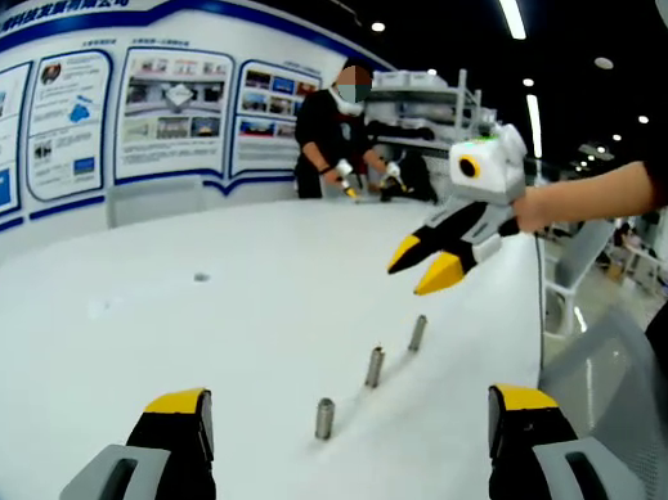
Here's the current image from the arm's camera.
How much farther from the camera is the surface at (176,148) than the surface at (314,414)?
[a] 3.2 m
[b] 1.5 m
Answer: [b]
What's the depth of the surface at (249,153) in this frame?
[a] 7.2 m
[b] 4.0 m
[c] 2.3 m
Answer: [c]
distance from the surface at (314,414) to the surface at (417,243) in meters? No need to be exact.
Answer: 0.2 m
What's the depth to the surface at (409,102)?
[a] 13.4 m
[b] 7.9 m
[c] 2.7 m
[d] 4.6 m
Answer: [c]
